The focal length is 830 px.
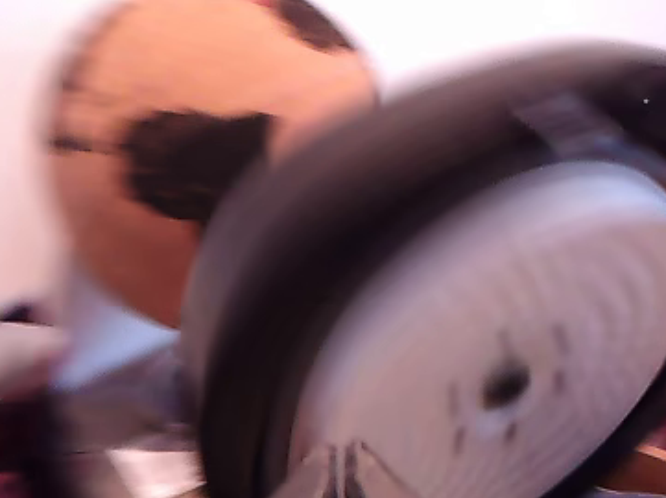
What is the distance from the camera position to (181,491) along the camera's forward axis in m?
0.519

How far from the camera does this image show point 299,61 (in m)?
0.505

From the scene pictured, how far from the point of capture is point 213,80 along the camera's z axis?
0.479 m

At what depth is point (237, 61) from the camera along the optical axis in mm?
487

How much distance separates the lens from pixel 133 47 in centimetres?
47.8

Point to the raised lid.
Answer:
(504, 369)

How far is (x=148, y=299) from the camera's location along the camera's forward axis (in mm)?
523

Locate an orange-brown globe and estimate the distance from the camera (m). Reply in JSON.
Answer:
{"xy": [200, 141], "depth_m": 0.474}

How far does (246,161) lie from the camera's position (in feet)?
1.582

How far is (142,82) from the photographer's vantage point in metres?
0.474
